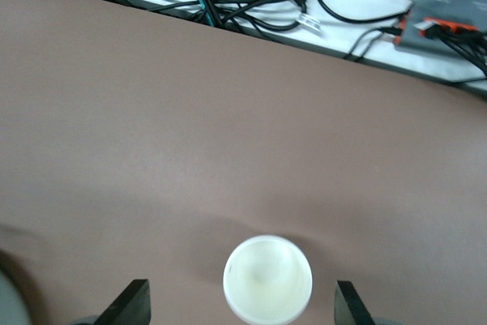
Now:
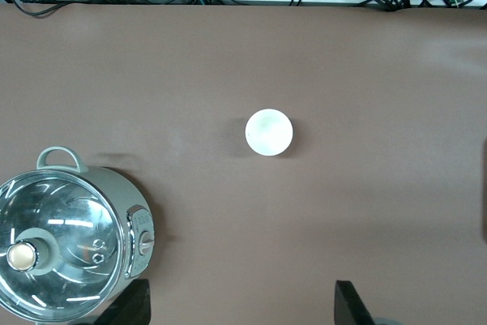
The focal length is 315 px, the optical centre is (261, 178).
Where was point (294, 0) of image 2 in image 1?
[353, 53]
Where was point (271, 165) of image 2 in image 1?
hidden
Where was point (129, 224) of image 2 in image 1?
out of view
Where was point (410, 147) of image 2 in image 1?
out of view
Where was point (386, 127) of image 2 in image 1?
[459, 288]
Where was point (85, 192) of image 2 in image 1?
out of view
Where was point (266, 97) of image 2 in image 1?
[277, 195]
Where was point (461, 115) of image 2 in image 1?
out of view
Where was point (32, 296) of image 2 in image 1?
out of view
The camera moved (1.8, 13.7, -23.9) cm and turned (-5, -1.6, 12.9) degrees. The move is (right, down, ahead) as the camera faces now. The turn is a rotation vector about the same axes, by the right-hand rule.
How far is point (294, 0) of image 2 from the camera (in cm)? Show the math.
Same point in image 1: (353, 53)
Lens distortion: small
With the camera's turn undone = (353, 53) rotated by (5, 1.6, -12.9) degrees = (332, -1)
Parallax in x = 332 - 294 = 38 px
Pixels from centre = 332 - 261 = 71 px
Depth = (focal length × move right - pixels from centre × move ahead) / parallax = (315 × 1.8 - 71 × (-23.9)) / 38 = (567 - (-1696.9)) / 38 = 2263.9 / 38 = 59.6 cm
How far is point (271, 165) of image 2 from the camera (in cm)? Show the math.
Same point in image 1: hidden, so can't triangulate
Depth by eye ≈ 60.3 cm
